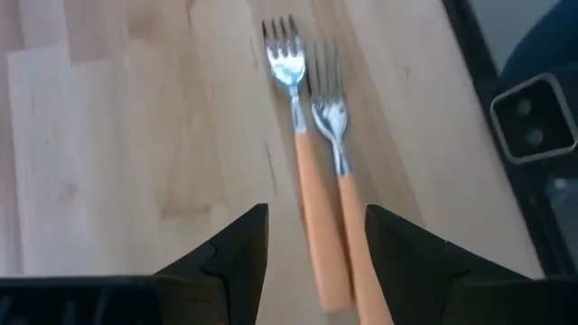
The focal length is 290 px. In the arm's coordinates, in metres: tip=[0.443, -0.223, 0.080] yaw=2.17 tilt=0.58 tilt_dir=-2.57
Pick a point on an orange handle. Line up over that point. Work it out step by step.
Orange handle: at (326, 248)
Spot straight below the gripper: (306, 222)
Gap right in the picture ≈ 0.012 m
Gap up in the picture ≈ -0.016 m
Picture right, in the arm's axes = (cos(yaw), sin(yaw)) = (cos(2.17), sin(2.17)) = (-0.564, 0.826)
Picture up, in the arm's axes = (-sin(yaw), cos(yaw)) = (-0.826, -0.564)
Move = gap right × picture right + gap up × picture up = 0.012 × (-0.564, 0.826) + (-0.016) × (-0.826, -0.564) = (0.006, 0.019) m
Target = tip + move = (0.443, -0.223) + (0.006, 0.019) = (0.449, -0.204) m
Length of the move = √(0.006² + 0.019²) = 0.01992 m
Lined up already (within 0.02 m)? 0.01992 < 0.02, so yes
